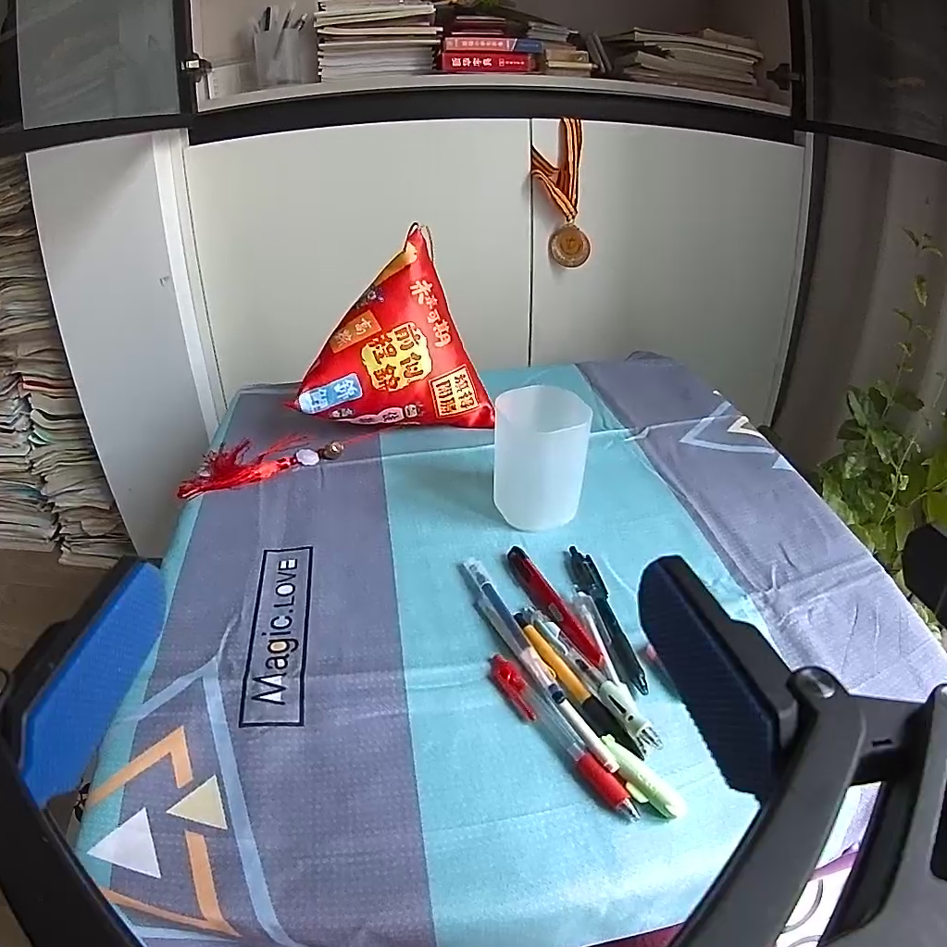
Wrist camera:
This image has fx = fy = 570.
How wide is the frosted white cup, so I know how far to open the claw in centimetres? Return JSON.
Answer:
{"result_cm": 7.0}
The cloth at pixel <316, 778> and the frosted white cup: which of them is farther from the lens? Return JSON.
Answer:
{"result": "frosted white cup"}
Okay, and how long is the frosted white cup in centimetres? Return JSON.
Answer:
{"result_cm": 11.7}
